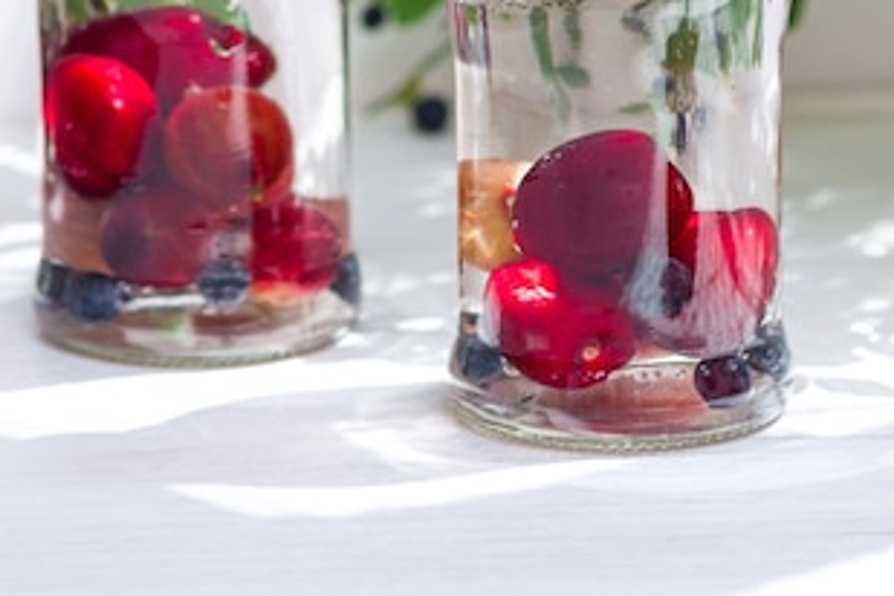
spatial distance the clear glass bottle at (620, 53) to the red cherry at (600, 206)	25 mm
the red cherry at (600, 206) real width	24 mm
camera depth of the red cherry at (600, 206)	785 mm
